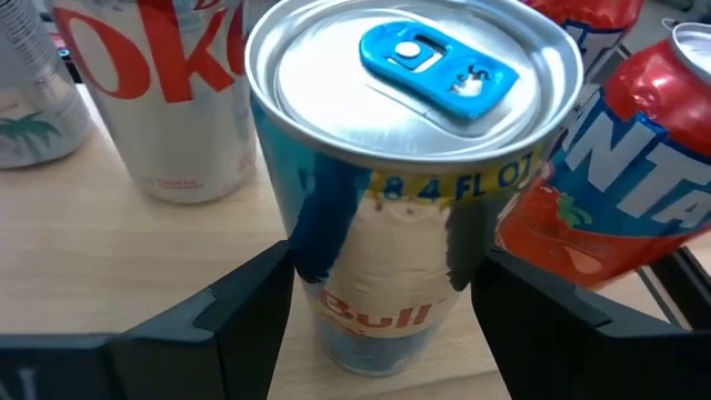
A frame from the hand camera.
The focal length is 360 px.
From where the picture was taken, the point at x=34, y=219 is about 16.7cm away.
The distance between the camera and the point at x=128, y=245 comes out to 16.8cm.
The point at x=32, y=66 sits 15.0cm from the camera.
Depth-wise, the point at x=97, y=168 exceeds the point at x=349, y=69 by 11.7cm.
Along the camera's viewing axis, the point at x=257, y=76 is 6.6cm out.
